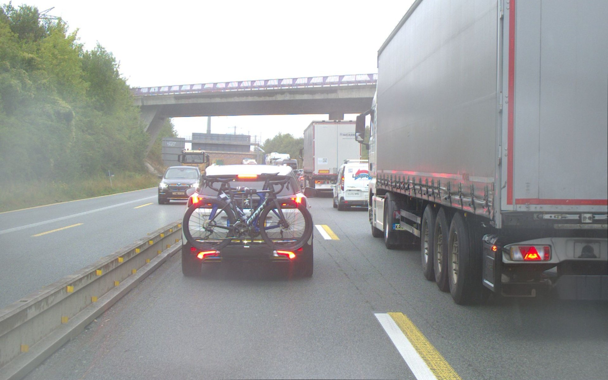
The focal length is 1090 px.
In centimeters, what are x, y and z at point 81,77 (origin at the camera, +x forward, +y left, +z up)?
(7437, 1513, 743)

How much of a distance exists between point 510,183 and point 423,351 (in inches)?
62.4

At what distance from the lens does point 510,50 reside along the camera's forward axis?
9.07m

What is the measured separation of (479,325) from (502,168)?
1336 millimetres

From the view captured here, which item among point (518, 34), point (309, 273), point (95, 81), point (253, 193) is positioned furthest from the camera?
point (95, 81)

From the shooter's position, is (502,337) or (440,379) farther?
(502,337)

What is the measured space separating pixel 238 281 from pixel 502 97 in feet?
17.9

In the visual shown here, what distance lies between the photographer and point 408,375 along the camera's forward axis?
8077mm

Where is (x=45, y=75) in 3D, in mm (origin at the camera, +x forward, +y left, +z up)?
(62428, 14764, 6313)

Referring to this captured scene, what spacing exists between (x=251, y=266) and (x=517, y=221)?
17.8 feet

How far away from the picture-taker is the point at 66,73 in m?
74.1

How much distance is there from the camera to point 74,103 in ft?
203

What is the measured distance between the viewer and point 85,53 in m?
77.7

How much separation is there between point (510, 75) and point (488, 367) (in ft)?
7.95

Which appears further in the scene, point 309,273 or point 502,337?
point 309,273

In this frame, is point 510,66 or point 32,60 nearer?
point 510,66

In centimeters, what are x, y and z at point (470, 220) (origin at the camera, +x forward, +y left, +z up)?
(921, -143, -29)

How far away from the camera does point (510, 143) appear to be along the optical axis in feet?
29.8

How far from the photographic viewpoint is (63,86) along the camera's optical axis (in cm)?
6481

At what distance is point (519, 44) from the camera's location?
9.08 meters

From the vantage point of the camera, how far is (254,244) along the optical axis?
13.7 metres

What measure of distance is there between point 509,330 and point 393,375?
1.63m

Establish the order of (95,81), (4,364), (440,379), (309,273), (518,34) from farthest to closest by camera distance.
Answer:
(95,81) → (309,273) → (518,34) → (440,379) → (4,364)
